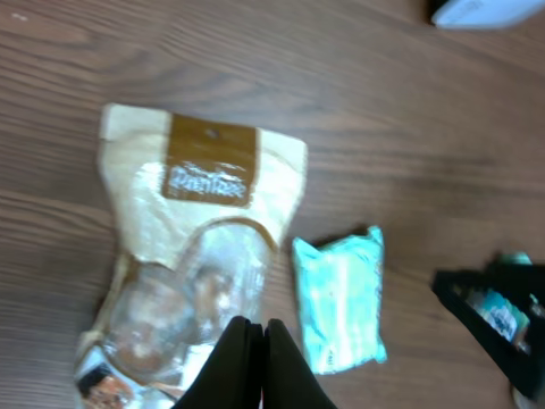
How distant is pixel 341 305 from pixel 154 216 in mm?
162

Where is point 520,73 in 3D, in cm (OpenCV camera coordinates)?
(24.0, -12.7, 36.5)

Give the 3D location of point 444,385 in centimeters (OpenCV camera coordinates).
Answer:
(17.1, 18.1, 37.2)

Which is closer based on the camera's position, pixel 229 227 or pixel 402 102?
pixel 229 227

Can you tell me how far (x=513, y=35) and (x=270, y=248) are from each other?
1.022ft

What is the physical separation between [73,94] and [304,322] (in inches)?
9.81

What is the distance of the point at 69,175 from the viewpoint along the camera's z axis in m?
0.26

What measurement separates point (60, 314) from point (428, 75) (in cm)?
36.3

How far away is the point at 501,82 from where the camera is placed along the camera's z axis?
35.9 centimetres

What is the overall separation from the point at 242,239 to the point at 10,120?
0.596 ft

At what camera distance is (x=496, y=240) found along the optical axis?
37.4cm

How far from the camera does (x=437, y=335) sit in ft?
1.19

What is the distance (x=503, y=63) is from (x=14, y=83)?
0.42m

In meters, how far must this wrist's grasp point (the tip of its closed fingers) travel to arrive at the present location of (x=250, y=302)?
0.19

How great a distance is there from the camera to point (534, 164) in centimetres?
37.9

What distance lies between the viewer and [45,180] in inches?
10.05

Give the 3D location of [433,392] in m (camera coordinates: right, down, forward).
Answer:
(0.159, 0.186, 0.369)

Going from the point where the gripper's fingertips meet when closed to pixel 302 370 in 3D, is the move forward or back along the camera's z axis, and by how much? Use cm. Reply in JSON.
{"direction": "back", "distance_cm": 2.9}

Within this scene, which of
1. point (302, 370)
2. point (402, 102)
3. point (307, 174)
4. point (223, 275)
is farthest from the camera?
point (402, 102)

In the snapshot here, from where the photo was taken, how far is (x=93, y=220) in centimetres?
26.6

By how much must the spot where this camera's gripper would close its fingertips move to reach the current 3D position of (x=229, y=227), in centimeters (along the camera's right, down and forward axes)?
(-2.7, -1.7, 17.6)

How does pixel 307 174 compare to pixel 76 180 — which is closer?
pixel 76 180

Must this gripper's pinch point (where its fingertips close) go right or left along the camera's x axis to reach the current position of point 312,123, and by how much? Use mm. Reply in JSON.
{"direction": "right", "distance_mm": 38}

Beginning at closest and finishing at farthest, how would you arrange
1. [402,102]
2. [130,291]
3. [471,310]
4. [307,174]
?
[471,310] → [130,291] → [307,174] → [402,102]

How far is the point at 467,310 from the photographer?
8.94 inches

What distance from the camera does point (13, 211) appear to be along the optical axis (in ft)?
0.82

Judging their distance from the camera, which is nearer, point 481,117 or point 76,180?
point 76,180
